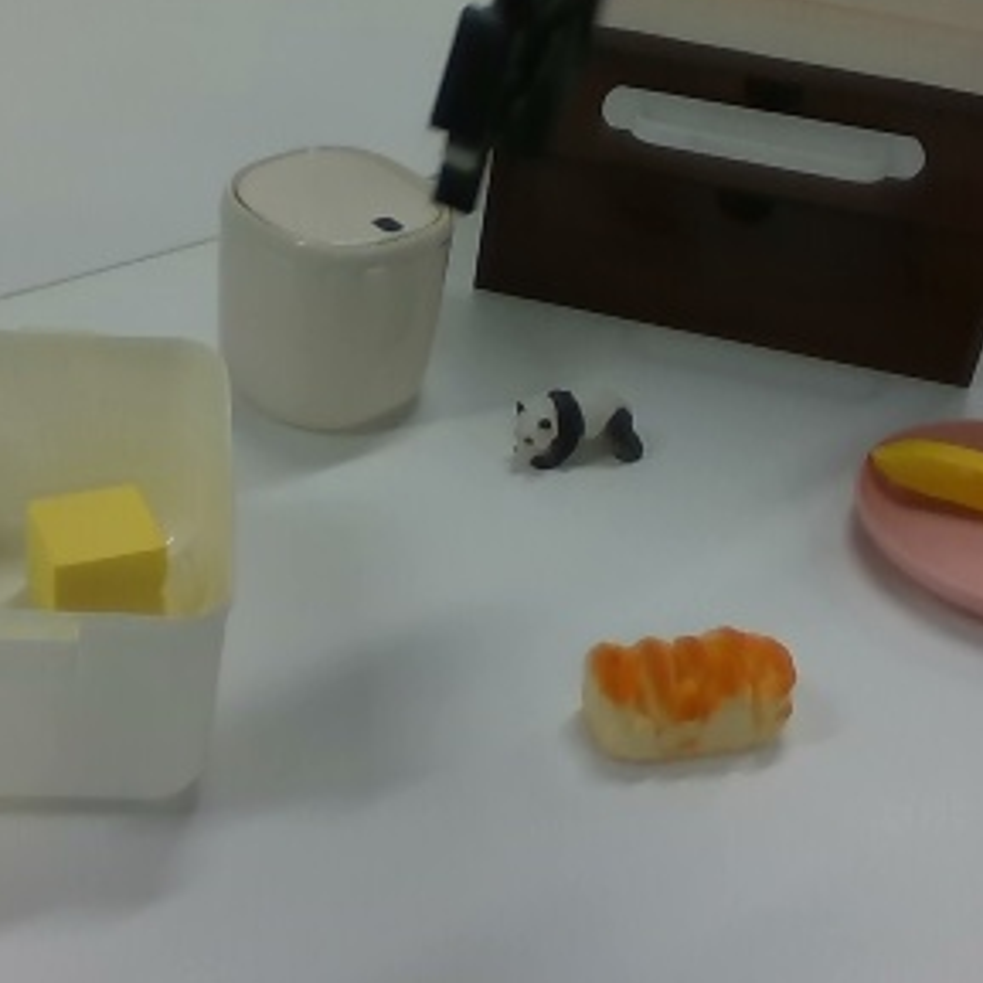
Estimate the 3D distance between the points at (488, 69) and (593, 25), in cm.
13.1
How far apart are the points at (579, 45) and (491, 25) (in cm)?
10.1
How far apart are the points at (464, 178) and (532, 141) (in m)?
0.10
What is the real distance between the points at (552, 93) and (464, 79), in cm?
12.2
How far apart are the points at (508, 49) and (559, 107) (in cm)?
12.4
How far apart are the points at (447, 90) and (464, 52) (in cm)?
1.9
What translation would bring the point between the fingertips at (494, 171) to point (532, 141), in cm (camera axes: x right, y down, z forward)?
2.2, -1.9, 3.2
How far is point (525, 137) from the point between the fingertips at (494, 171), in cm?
4.3
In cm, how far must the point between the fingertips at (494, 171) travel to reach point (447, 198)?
5.0
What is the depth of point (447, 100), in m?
0.95
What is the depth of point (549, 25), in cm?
96.9
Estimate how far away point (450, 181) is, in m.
0.98
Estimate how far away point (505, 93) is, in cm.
96.5
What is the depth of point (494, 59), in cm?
93.1
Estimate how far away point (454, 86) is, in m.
0.95
